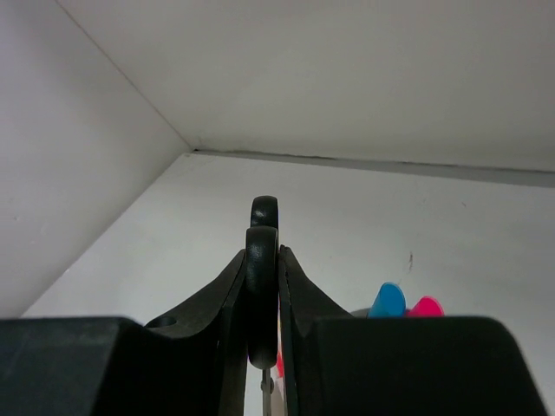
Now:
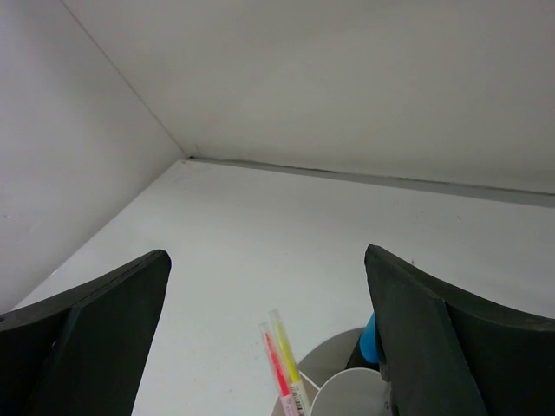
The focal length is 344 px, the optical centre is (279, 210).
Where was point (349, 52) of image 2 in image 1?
[336, 25]
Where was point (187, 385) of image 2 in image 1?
hidden
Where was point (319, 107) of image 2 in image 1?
[312, 89]
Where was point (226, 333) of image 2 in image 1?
hidden
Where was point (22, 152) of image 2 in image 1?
[25, 155]
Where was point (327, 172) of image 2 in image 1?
[327, 159]
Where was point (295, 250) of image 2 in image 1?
[291, 245]
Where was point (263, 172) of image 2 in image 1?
[262, 162]
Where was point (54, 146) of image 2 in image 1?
[56, 147]
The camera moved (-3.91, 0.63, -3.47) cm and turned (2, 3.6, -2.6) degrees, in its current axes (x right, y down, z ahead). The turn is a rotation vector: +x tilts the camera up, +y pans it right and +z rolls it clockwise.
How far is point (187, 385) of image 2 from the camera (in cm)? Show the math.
Same point in image 1: hidden, so can't triangulate
Estimated depth ~ 42.1 cm
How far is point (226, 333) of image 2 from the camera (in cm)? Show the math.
Same point in image 1: hidden, so can't triangulate
Estimated depth ~ 45.2 cm
